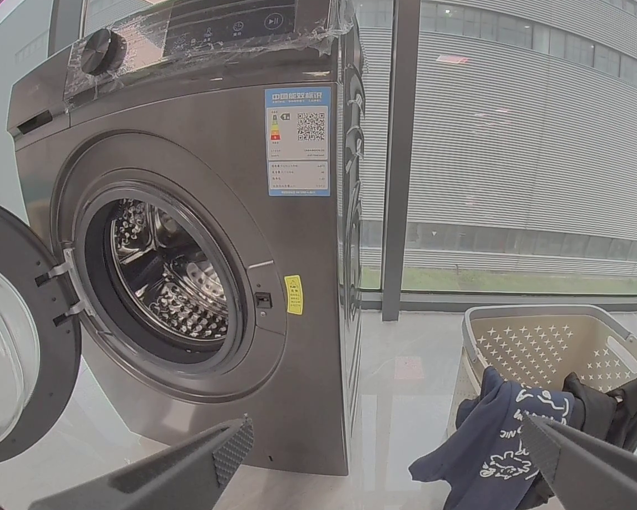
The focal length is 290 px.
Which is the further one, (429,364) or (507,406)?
(429,364)

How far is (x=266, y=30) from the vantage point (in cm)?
24.3

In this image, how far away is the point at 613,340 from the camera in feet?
1.306

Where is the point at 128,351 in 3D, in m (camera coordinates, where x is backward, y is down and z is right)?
(-0.496, 0.173, -0.367)

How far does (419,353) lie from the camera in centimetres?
89.3

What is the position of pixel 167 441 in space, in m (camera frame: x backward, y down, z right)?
(-0.611, 0.444, -0.396)

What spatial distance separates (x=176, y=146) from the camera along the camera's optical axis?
0.321m

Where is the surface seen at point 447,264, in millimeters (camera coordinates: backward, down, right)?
(-1119, 36, 529)

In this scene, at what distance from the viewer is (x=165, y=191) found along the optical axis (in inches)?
13.95

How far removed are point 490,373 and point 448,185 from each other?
0.810 metres

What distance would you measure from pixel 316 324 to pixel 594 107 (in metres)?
1.299

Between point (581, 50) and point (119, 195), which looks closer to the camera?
point (119, 195)

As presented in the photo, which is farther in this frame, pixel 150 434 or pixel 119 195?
pixel 150 434

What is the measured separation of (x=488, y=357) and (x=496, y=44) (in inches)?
40.55

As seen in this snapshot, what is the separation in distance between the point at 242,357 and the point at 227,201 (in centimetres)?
23.3

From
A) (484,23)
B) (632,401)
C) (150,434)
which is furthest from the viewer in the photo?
(484,23)

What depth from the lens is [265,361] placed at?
16.43 inches

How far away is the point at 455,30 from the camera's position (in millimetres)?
774

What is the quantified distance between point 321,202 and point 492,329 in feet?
1.537

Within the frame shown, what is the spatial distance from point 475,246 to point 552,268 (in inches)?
16.48

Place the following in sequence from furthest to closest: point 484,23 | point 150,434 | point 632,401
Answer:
1. point 484,23
2. point 150,434
3. point 632,401

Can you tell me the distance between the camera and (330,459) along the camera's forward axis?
1.631 ft

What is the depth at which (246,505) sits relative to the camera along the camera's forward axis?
1.610ft
